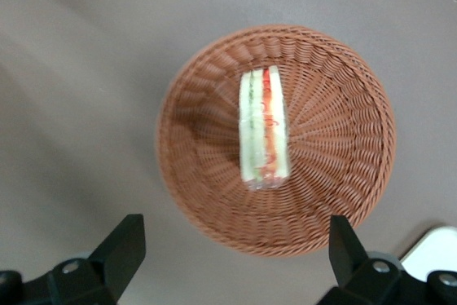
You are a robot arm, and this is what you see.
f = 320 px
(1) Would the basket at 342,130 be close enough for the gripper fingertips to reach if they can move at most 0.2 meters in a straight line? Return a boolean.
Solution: false
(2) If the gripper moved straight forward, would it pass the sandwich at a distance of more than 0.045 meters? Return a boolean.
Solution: false
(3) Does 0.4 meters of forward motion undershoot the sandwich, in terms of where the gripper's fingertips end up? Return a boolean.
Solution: false
